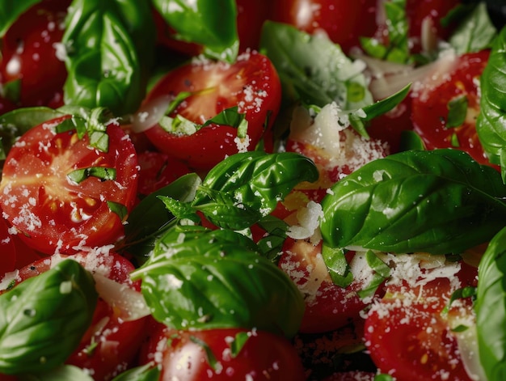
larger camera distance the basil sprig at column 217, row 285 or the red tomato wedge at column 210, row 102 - the red tomato wedge
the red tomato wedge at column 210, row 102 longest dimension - 4 centimeters
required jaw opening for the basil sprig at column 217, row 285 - 2 centimeters
